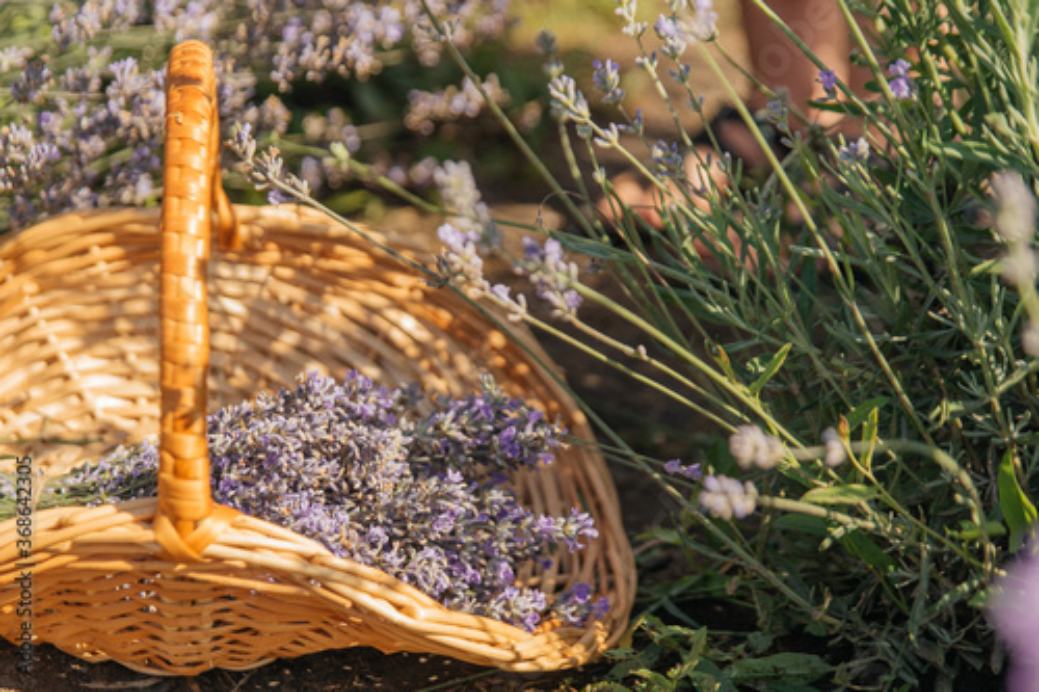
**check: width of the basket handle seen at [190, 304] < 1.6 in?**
yes

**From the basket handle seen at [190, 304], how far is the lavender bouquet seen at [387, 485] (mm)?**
Best guess: 157 mm.

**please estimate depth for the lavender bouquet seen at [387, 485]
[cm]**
Somewhere near 82.7 cm.

